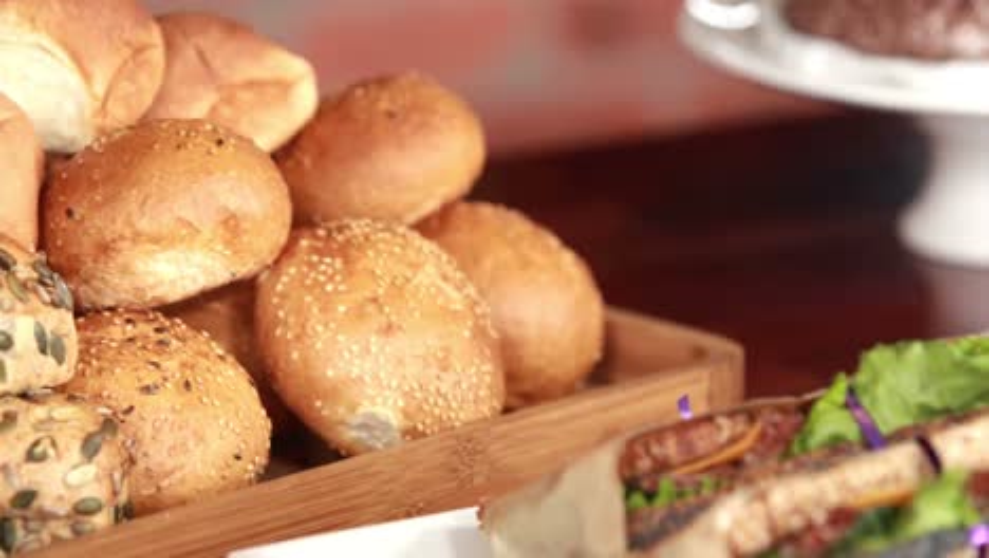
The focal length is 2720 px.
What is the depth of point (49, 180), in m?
1.009
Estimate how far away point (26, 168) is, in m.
0.978
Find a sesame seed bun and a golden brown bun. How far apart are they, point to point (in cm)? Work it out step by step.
Sesame seed bun: at (377, 337), depth ~ 100.9 cm
Golden brown bun: at (163, 214), depth ~ 98.8 cm
Difference in the image plane ~ 8.9 cm
Depth difference = 100.9 - 98.8 = 2.1 cm
Straight-line distance = sqrt(difference in the image plane**2 + depth difference**2) = sqrt(8.9**2 + 2.1**2) = 9.1 cm
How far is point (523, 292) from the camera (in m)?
1.099
